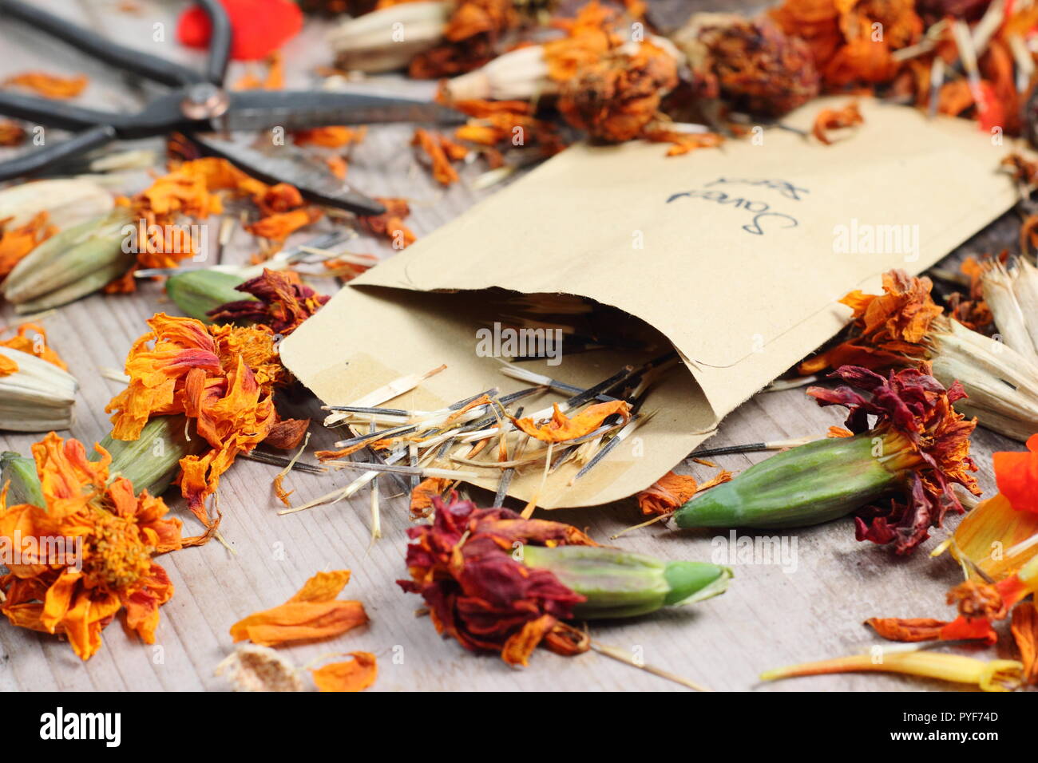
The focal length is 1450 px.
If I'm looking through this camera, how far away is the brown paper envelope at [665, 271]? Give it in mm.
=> 198 millimeters
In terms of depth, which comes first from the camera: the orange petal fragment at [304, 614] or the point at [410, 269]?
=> the orange petal fragment at [304, 614]
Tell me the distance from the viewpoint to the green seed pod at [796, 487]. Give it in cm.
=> 18.5 centimeters
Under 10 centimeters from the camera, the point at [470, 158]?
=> no
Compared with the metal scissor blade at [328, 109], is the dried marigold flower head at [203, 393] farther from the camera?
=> no
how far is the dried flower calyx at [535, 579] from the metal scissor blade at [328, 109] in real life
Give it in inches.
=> 4.5 inches
